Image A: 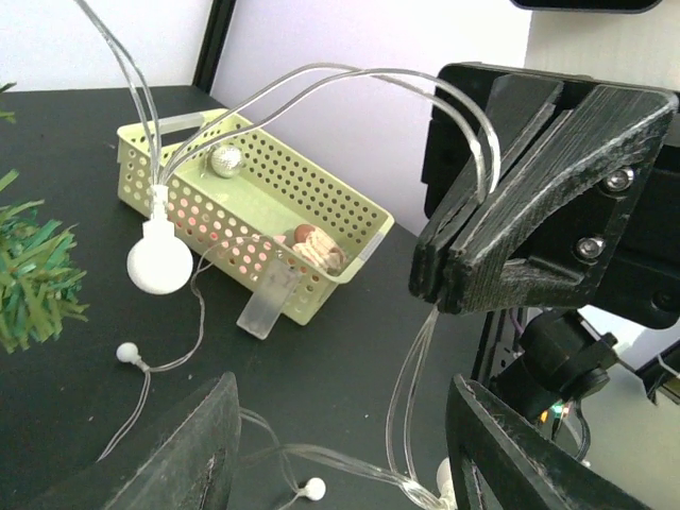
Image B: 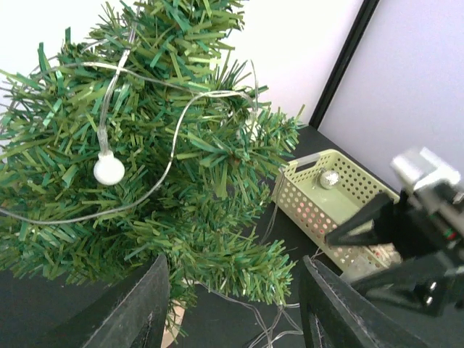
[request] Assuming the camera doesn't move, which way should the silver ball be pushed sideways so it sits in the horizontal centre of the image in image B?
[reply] Left
